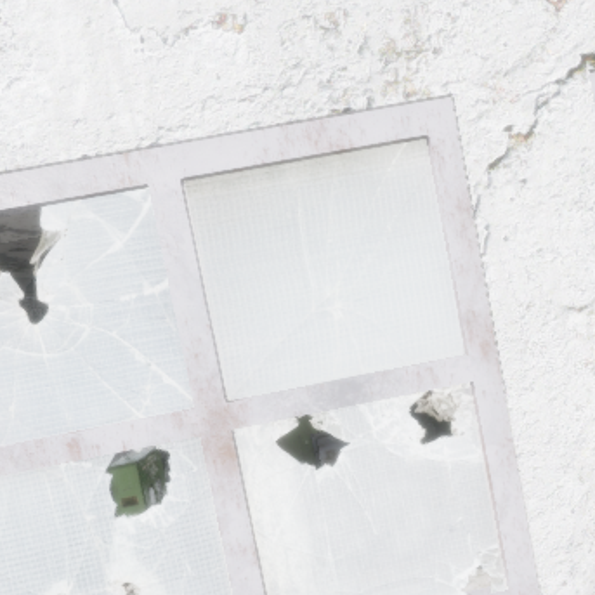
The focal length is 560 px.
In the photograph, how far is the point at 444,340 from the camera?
14.1 metres

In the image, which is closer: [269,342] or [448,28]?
[448,28]

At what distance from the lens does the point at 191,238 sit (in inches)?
103

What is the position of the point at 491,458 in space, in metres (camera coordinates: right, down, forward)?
(0.94, 0.78, 2.53)

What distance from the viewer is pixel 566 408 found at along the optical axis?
8.19ft

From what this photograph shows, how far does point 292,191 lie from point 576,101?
9.54m

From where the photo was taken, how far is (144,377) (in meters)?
15.6

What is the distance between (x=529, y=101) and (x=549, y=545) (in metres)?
2.09

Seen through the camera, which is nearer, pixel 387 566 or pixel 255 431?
pixel 387 566

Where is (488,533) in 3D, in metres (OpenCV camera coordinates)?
(3.31, 4.10, 9.03)

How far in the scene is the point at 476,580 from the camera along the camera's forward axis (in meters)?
7.62

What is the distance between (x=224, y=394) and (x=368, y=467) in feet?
28.1

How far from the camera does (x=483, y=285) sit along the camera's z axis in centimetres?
257

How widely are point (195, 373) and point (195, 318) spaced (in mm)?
256

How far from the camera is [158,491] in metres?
9.86

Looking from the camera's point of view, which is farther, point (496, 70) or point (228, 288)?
point (228, 288)

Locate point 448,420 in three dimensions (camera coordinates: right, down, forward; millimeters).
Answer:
(3874, 3167, 13606)

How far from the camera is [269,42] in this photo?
8.57 ft

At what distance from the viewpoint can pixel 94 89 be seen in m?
2.63

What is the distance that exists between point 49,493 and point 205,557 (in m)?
3.36

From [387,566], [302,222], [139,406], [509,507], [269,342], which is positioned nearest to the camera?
[509,507]

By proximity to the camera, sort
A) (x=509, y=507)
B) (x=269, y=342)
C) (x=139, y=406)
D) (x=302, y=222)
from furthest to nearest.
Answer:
(x=269, y=342) → (x=302, y=222) → (x=139, y=406) → (x=509, y=507)

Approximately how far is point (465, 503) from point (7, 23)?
10.6 m
